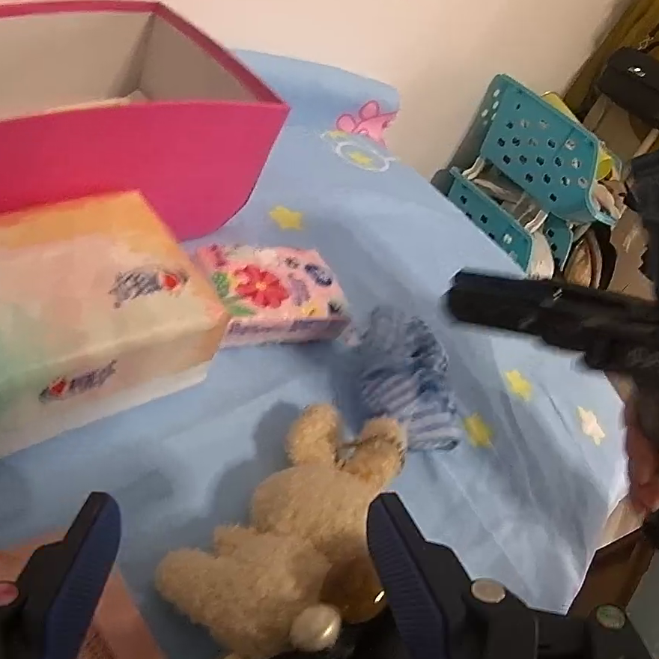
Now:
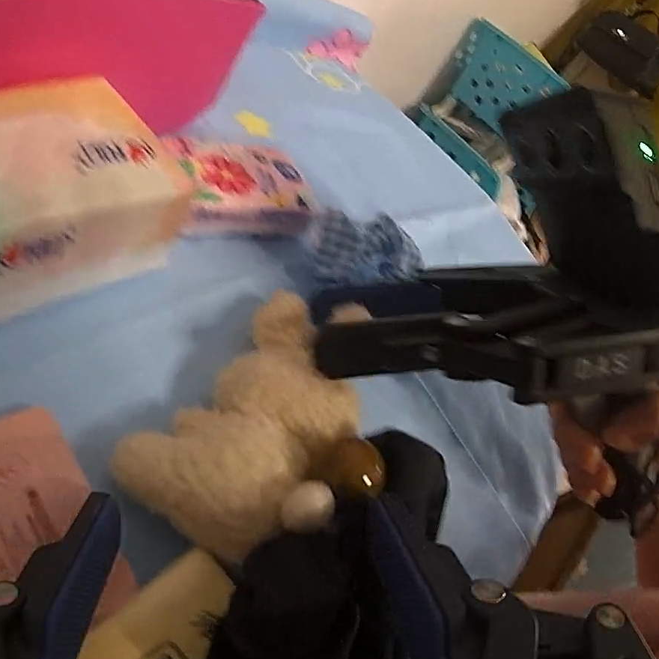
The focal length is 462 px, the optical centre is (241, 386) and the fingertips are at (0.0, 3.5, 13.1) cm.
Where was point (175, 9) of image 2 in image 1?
[204, 118]
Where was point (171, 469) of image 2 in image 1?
[209, 589]
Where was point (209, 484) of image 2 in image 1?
[242, 604]
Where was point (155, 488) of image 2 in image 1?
[195, 604]
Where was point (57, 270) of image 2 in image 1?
[100, 394]
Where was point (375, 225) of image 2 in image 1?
[408, 327]
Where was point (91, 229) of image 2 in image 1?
[130, 360]
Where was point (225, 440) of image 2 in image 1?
[258, 565]
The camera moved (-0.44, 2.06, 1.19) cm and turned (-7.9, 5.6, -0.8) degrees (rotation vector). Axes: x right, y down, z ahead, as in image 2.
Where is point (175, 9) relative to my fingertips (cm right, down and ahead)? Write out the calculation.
In image 1: (204, 118)
Lens distortion: too large to triangulate
Depth by eye ≈ 15.3 cm
Right of the camera ≈ -2.9 cm
Down from the camera ≈ -16.8 cm
From the fingertips = (right, down, depth) - fingertips = (-2.9, -16.8, 15.3) - (0.0, 3.5, 13.1) = (-2.9, -20.3, 2.2) cm
Between the fingers? no
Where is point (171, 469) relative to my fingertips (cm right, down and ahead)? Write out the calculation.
In image 1: (209, 589)
Lens distortion: too large to triangulate
Depth by eye ≈ 13.0 cm
Right of the camera = (x - centre x) × depth / focal length = (171 - 241) × 13.0 / 462 = -2.0 cm
Down from the camera = (y - centre y) × depth / focal length = (469 - 386) × 13.0 / 462 = 2.3 cm
From the fingertips = (right, down, depth) - fingertips = (-2.0, 2.3, 13.0) - (0.0, 3.5, 13.1) = (-2.0, -1.2, -0.1) cm
Between the fingers? maybe
